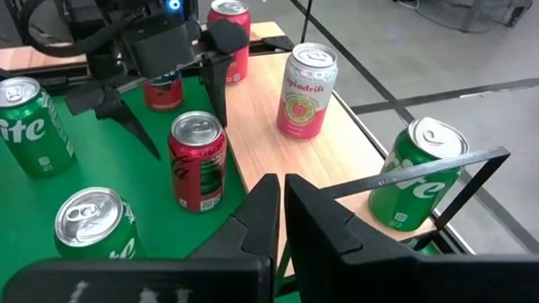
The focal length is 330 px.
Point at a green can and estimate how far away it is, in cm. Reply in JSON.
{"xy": [22, 112], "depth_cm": 36.9}
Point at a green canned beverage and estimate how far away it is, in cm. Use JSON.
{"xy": [97, 234], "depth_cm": 26.1}
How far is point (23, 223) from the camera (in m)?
0.389
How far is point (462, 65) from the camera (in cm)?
241.2
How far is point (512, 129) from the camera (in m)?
1.914
